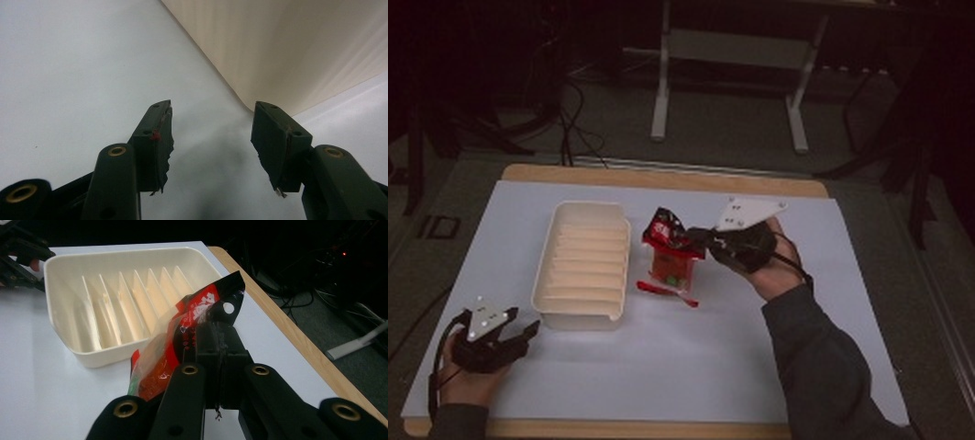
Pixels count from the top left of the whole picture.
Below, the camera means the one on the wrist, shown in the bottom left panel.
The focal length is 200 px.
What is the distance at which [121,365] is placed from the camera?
0.937 ft

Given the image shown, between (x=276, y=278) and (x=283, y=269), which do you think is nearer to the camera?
(x=283, y=269)

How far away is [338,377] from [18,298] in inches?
22.96

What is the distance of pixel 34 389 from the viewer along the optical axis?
241 millimetres

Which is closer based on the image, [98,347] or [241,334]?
[98,347]

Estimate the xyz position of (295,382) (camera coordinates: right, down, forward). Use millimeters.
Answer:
(171, 89, 331)

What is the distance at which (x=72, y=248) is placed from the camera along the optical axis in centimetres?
42.0

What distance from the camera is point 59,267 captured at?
270mm

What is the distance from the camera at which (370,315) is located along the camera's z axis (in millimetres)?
1505

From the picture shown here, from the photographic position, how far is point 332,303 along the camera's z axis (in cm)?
160.1

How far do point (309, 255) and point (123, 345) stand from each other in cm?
136.8

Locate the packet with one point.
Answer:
(192, 334)

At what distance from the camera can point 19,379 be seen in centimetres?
24.5

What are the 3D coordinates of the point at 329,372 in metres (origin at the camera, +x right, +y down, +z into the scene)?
(0.266, 0.084, 0.385)

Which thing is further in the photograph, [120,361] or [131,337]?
[131,337]

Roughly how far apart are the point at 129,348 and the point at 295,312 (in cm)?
146.7

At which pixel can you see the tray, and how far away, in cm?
(110, 302), 33.4 cm

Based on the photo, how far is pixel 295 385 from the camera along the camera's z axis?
12.90 inches

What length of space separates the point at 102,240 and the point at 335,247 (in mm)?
1664
